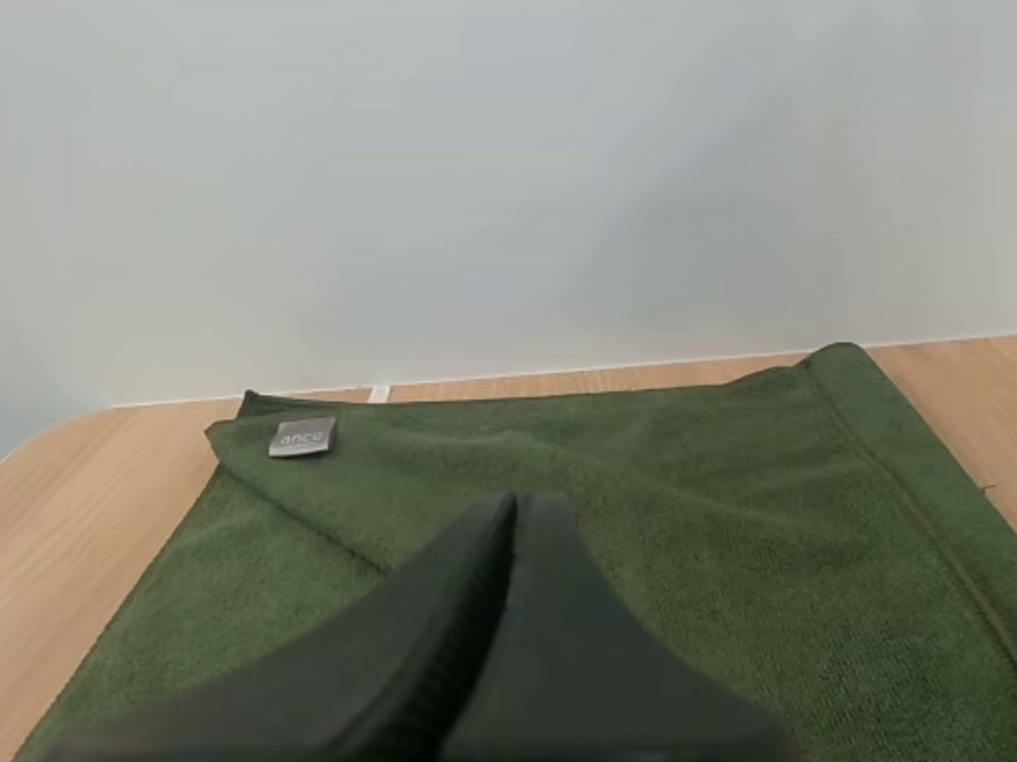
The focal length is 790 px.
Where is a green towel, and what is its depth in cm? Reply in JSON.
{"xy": [783, 522], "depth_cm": 35.3}
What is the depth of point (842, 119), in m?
0.437
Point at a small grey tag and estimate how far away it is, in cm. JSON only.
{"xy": [302, 437], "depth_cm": 42.9}
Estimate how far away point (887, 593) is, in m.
0.310
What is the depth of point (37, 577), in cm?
36.4
